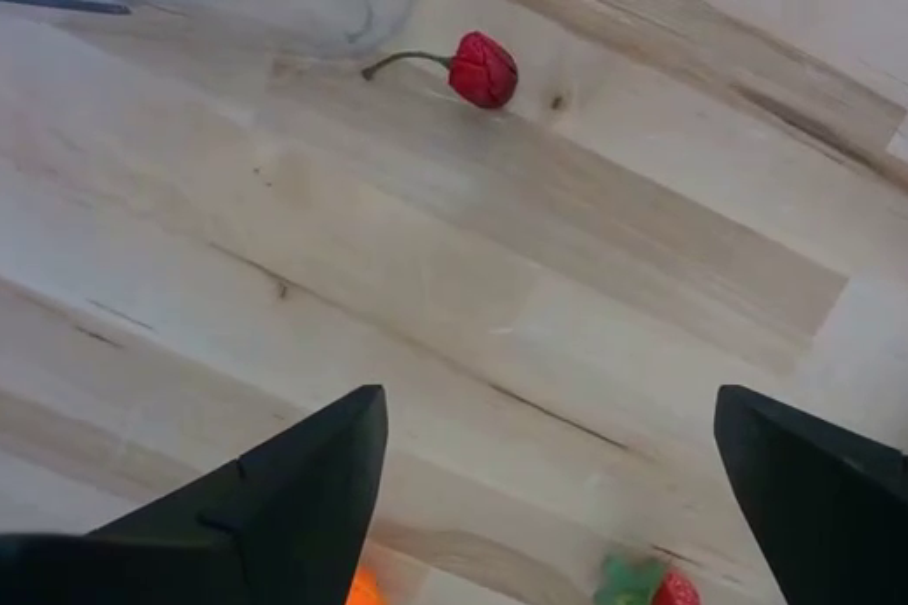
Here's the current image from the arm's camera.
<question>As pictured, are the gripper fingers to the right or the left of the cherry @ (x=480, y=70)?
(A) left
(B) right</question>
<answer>B</answer>
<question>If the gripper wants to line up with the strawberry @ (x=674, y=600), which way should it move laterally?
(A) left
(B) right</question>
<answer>B</answer>
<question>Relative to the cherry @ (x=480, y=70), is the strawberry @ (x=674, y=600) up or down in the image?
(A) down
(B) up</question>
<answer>A</answer>
